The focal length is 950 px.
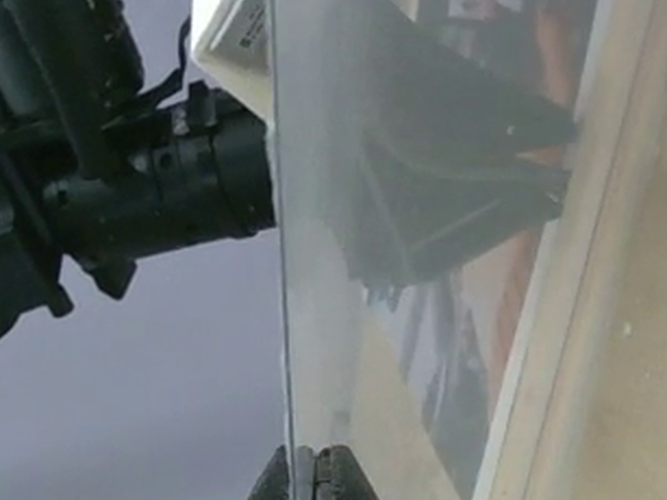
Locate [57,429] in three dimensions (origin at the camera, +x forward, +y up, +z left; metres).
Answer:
(0.796, -0.155, 0.238)

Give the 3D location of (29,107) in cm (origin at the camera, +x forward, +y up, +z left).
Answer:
(35.0, 5.1, 11.1)

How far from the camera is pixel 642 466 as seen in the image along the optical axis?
336mm

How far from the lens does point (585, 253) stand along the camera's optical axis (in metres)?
0.375

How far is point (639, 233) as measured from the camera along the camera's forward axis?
352 millimetres

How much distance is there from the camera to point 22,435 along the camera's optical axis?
79.1 centimetres

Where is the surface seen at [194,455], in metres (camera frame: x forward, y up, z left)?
(0.825, -0.183, 0.124)

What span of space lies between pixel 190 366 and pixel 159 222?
45.6 centimetres

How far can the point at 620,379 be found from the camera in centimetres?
35.5

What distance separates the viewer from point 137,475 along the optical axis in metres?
0.820

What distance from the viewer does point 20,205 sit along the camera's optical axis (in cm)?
36.4

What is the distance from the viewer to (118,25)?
0.355 metres

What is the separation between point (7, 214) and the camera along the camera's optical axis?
36.2 cm
